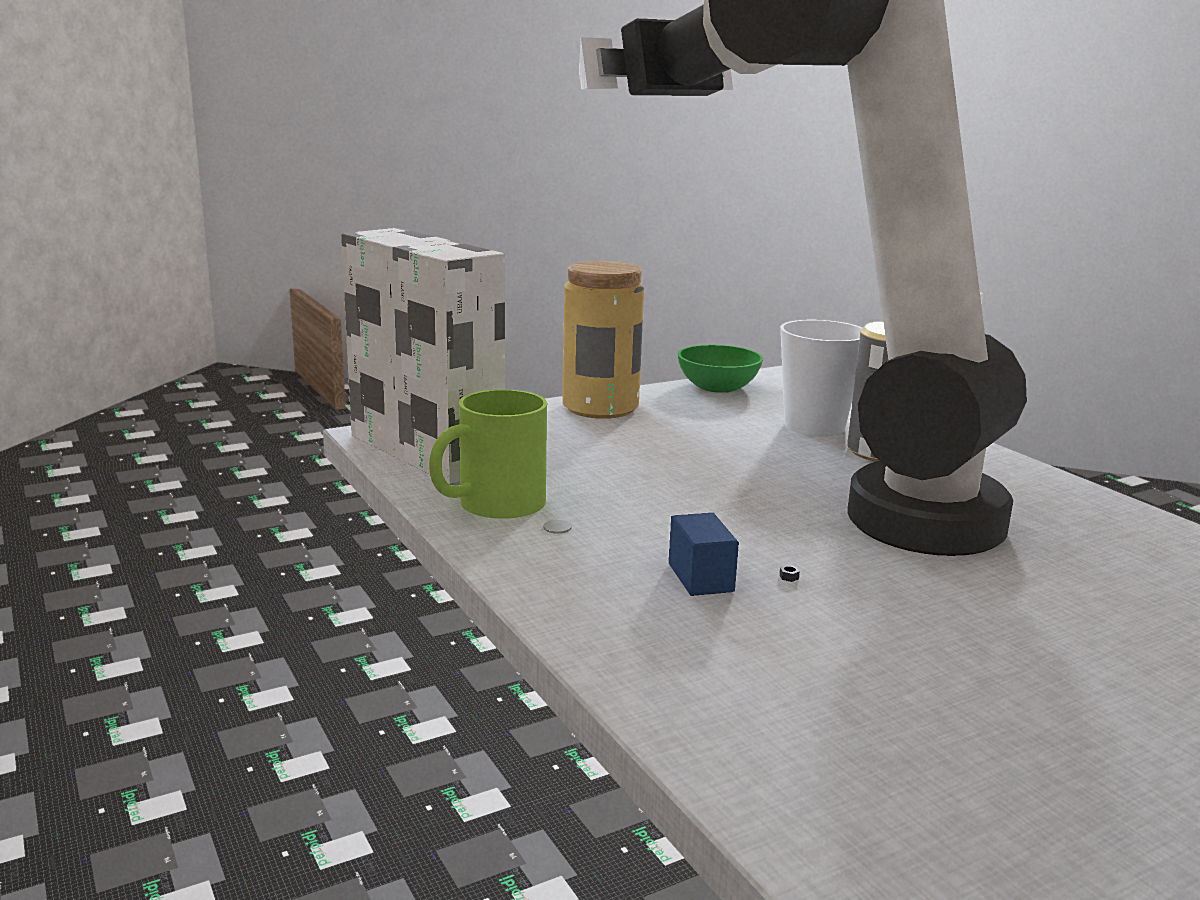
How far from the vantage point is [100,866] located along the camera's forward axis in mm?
1747

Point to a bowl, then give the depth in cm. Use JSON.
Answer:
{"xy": [719, 374], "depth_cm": 118.4}

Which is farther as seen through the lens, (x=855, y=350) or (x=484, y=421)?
(x=855, y=350)

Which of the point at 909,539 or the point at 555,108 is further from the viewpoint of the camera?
the point at 555,108

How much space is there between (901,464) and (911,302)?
0.405ft

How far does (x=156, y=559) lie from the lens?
2.772m

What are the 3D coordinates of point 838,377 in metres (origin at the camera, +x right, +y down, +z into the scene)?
(0.233, -0.071, 1.059)

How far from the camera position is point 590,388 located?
1103mm

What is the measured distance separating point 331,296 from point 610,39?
3494 millimetres

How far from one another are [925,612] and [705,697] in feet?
0.648

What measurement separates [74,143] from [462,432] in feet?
10.919

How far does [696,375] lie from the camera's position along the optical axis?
1197mm

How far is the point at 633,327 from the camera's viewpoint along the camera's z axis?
1.094m

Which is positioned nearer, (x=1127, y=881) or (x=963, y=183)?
(x=1127, y=881)

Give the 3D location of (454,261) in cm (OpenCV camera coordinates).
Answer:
(-11.8, -15.3, 87.7)

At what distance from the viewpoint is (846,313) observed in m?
3.652

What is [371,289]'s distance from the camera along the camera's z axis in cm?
96.2

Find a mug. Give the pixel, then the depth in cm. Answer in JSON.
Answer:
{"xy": [497, 454], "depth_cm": 85.6}

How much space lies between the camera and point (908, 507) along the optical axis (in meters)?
0.833
